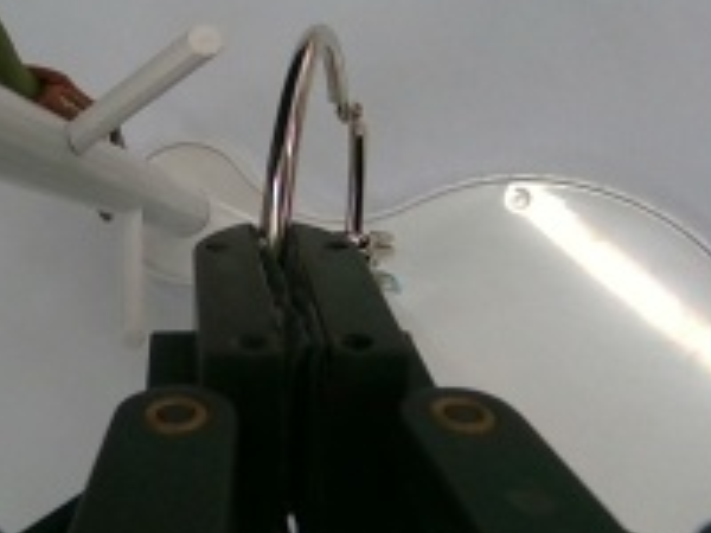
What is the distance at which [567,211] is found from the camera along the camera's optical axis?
0.297m

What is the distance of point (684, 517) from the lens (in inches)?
11.22

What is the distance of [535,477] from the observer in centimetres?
6.6

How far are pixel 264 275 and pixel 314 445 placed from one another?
1.16 inches

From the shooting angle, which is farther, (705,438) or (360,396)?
(705,438)

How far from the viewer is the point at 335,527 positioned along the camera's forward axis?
8.4 centimetres

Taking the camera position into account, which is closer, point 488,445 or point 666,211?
point 488,445

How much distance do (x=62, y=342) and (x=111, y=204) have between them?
0.403 feet

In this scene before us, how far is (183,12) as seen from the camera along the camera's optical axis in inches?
12.51

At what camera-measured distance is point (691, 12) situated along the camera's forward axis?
0.300 metres

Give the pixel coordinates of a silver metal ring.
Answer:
(314, 140)

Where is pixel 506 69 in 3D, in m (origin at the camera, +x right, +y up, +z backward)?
(0.055, 0.075, -0.305)

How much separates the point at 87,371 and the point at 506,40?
214 mm

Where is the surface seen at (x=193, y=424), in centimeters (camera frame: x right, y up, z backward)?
(-1.5, -1.4, -6.9)

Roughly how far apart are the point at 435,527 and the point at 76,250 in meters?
0.283

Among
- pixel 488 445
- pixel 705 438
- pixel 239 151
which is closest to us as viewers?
pixel 488 445

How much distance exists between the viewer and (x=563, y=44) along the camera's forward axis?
0.303 m

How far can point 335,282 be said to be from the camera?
96mm
